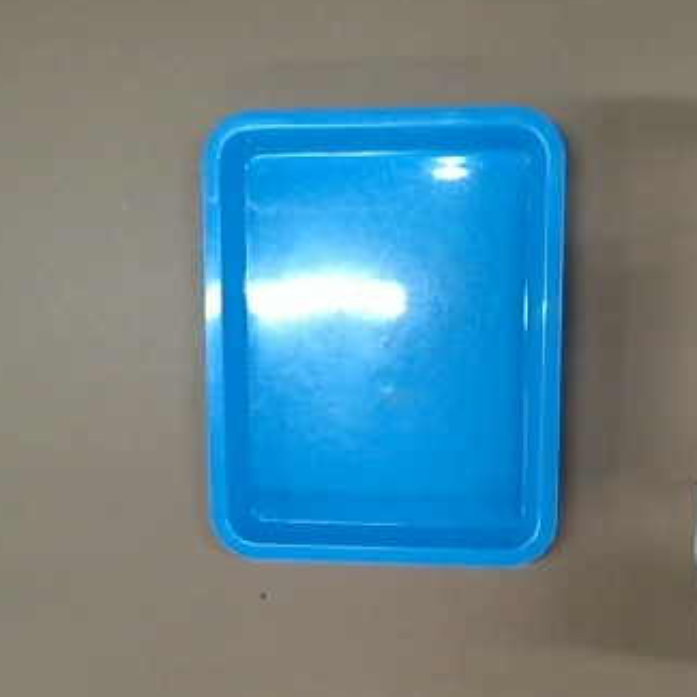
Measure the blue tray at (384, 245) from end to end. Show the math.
Physical size ~ 33.1 cm
Opposite edges: (384, 110), (384, 560)
Size in pixels = 560 - 110 = 450 px
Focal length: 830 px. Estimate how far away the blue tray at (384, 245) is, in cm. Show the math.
Distance from the camera = focal length * physical size / size in pixels = 830 * 33.1 / 450 = 61.1 cm
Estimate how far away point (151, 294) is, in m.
0.650
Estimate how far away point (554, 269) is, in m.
0.594
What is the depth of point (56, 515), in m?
0.680
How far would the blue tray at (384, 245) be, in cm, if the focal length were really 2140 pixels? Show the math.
Distance from the camera = focal length * physical size / size in pixels = 2140 * 33.1 / 450 = 157.4 cm
